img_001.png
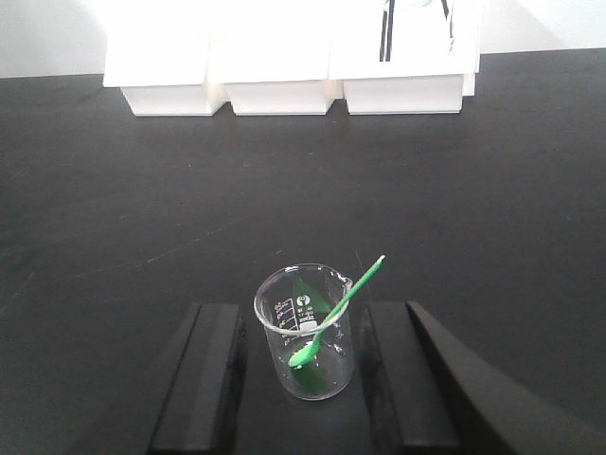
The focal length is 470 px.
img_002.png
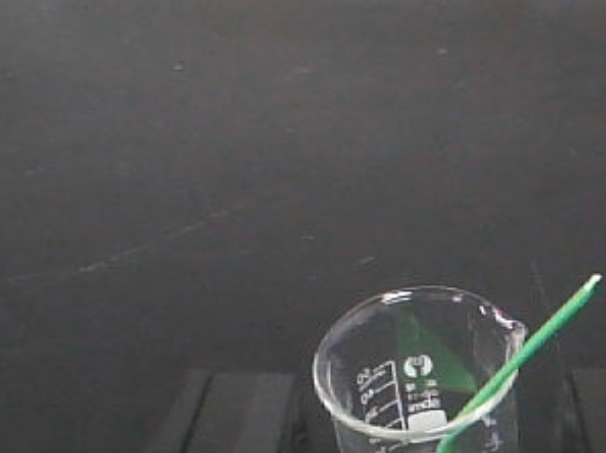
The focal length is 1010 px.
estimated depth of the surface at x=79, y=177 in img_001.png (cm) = 53.8
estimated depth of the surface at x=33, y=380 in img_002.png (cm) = 35.6
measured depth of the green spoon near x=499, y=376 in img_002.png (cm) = 22.8
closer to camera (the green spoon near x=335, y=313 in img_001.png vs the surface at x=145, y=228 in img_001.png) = green spoon near x=335, y=313 in img_001.png
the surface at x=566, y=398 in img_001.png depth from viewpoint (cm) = 24.3
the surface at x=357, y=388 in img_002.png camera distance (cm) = 26.0
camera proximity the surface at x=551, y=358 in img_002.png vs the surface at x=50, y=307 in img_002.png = surface at x=551, y=358 in img_002.png
